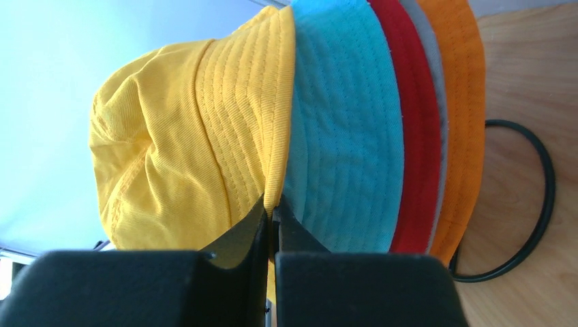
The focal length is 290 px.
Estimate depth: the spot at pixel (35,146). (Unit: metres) Around 0.876 m.
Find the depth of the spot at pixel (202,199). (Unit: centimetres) Roughly 15.9 cm from the viewpoint.
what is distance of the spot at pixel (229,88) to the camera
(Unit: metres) It's about 0.138 m away.
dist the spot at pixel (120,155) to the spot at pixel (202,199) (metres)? It's about 0.069 m.
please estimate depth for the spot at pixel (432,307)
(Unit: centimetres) The camera is 3.0 cm from the spot at pixel (432,307).
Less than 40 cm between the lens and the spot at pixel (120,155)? yes
